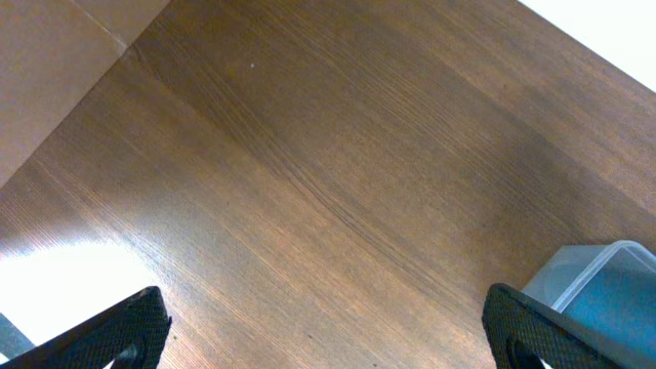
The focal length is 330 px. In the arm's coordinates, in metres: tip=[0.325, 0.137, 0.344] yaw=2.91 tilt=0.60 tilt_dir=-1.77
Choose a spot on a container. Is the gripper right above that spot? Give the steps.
Container: at (596, 288)
Going straight down, the gripper lands at: (334, 248)
Gap right in the picture ≈ 0.315 m
Gap up in the picture ≈ -0.044 m
Picture right, in the arm's axes = (cos(yaw), sin(yaw)) = (cos(2.91), sin(2.91)) = (-0.973, 0.230)
Picture up, in the arm's axes = (-sin(yaw), cos(yaw)) = (-0.230, -0.973)
Move = gap right * picture right + gap up * picture up = 0.315 * (-0.973, 0.230) + (-0.044) * (-0.230, -0.973) = (-0.296, 0.115) m
New position = tip + move = (0.325, 0.137) + (-0.296, 0.115) = (0.029, 0.252) m
Length of the move = sqrt((-0.296)^2 + 0.115^2) = 0.318 m
Lined up (within 0.02 m)? 0.318 >= 0.02, so no
